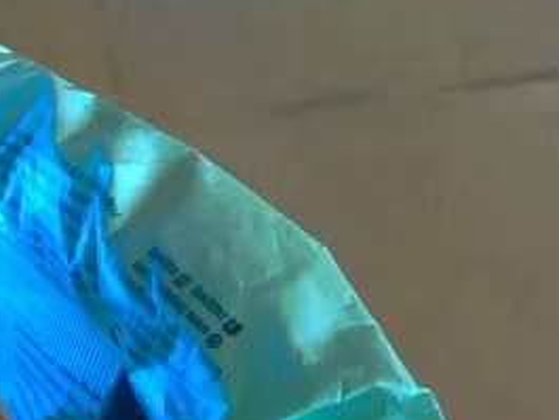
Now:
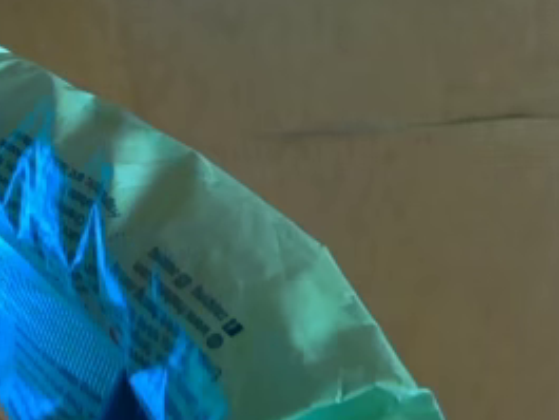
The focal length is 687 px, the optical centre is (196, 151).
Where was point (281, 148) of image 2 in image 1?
[279, 124]
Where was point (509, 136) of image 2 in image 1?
[537, 100]
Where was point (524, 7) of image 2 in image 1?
out of view
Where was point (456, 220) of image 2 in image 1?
[478, 201]
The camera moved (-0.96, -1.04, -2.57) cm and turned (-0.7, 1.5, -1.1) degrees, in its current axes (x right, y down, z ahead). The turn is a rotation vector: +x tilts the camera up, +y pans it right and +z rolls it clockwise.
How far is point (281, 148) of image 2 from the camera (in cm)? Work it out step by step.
In image 1: (279, 124)
Lens distortion: small
Corrected for the turn = (279, 124) rotated by (0.7, -1.5, 1.1) degrees = (261, 117)
Parallax in y = 117 - 148 = -31 px
Pixels from centre = 117 - 151 = -34 px
Depth = (focal length * move down - pixels from centre * move ahead) / parallax = (687 * (-1.04) - (-34) * (-2.57)) / (-31) = (-714.48 - 87.38) / (-31) = -801.86 / (-31) = 25.9 cm
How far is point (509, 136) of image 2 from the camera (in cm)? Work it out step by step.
In image 1: (537, 100)
Lens distortion: small
Corrected for the turn = (537, 100) rotated by (0.7, -1.5, 1.1) degrees = (516, 99)
Parallax in y = 99 - 136 = -37 px
Pixels from centre = 99 - 151 = -52 px
Depth = (focal length * move down - pixels from centre * move ahead) / parallax = (687 * (-1.04) - (-52) * (-2.57)) / (-37) = (-714.48 - 133.64) / (-37) = -848.12 / (-37) = 22.9 cm
